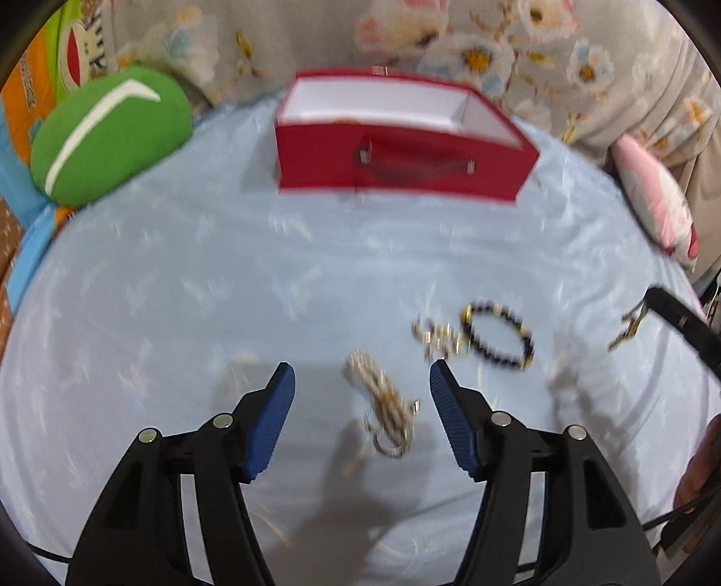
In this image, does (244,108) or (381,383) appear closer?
(381,383)

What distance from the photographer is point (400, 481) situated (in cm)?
14.1

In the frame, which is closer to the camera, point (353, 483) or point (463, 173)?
point (353, 483)

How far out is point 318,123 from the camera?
0.789 ft

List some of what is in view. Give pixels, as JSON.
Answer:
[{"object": "black beaded bracelet", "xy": [498, 336]}, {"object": "pale twisted chain", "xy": [383, 406]}]

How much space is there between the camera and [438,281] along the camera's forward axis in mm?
240

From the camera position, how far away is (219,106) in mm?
449

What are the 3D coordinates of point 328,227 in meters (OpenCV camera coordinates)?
(-0.032, -0.065, 0.271)

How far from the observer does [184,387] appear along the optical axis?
162 millimetres

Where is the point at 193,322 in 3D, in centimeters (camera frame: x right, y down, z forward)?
(-13.5, 2.4, 19.4)

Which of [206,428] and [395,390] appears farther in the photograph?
[395,390]

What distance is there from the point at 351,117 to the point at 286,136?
24.0 cm

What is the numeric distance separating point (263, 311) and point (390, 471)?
0.484ft

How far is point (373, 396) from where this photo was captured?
0.175 meters

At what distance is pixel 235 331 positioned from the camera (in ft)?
0.637

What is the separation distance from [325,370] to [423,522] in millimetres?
124

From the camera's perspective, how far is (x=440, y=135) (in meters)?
0.257

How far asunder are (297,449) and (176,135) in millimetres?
546
